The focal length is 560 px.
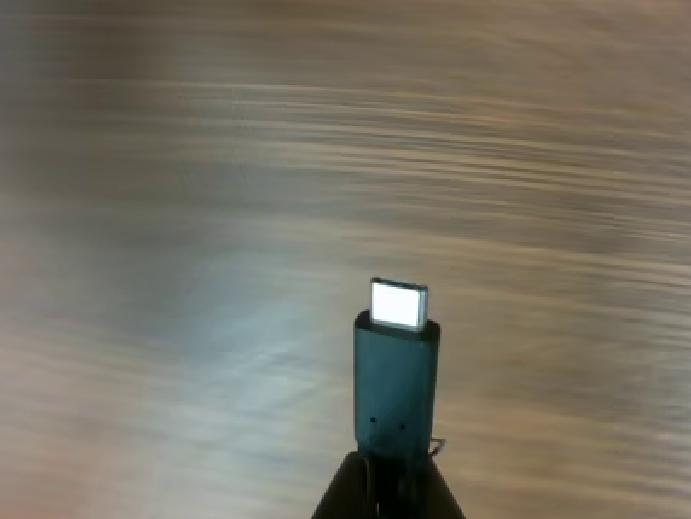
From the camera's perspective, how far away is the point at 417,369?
83 millimetres

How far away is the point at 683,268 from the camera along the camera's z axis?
0.12 metres

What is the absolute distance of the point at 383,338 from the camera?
0.08 m

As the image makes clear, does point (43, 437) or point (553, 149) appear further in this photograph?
point (43, 437)

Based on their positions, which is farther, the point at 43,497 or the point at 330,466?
the point at 43,497

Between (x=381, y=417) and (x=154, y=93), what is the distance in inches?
4.12

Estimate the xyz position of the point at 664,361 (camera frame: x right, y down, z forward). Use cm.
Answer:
(8.1, 2.6, 13.3)

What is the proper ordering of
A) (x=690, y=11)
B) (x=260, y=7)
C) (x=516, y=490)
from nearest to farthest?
(x=690, y=11)
(x=260, y=7)
(x=516, y=490)

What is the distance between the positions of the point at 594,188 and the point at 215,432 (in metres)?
0.14

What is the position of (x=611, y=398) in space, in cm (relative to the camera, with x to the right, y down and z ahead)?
(7.1, 3.7, 14.0)

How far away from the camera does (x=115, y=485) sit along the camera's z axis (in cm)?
20.2

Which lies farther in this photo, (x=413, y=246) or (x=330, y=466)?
(x=330, y=466)

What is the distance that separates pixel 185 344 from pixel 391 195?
0.262ft

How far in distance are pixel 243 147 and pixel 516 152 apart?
68 millimetres

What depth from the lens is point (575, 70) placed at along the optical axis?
118 millimetres

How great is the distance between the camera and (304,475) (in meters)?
0.18

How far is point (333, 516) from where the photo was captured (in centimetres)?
6.8

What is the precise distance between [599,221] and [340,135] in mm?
65

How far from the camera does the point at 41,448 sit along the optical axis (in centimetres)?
20.5

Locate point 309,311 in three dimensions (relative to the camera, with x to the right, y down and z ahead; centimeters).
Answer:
(-1.0, 1.5, 15.6)

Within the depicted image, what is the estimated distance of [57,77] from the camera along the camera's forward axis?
153 millimetres

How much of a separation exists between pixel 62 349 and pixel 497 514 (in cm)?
14.7

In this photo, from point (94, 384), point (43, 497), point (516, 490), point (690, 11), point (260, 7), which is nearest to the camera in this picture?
point (690, 11)
